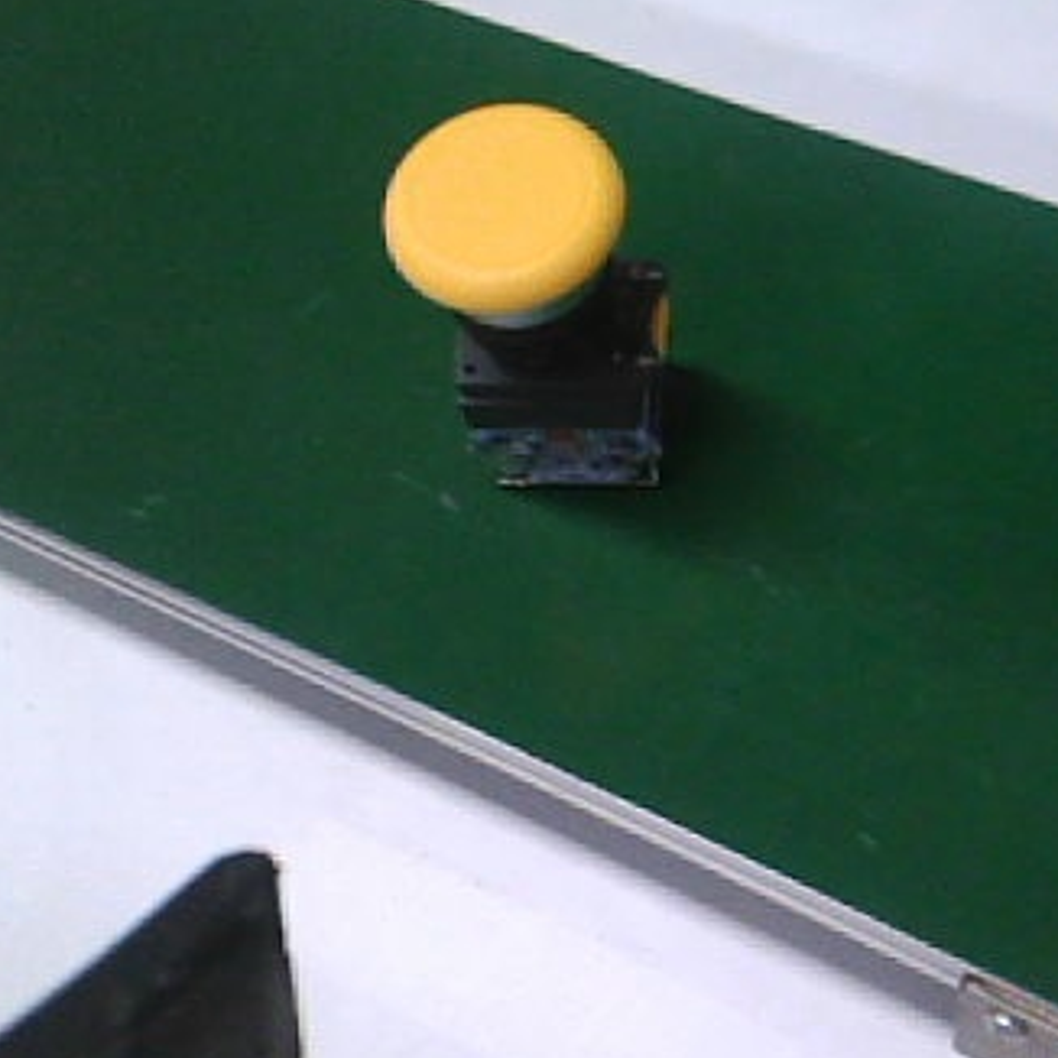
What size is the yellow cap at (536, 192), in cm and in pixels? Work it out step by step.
Actual size ≈ 3.7 cm
Endpoints: (398, 262), (613, 154)
Size in the image = √((613 - 398)² + (262 - 154)²) = 241 px
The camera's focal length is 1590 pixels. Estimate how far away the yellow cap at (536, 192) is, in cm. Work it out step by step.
Depth = focal length · actual size / size in the image = 1590 · 3.7 / 241 = 24.4 cm
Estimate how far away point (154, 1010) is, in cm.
8.9
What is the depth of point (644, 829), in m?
0.286
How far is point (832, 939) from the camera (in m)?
0.333
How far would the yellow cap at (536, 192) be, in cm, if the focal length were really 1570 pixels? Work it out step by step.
Depth = focal length · actual size / size in the image = 1570 · 3.7 / 241 = 24.1 cm
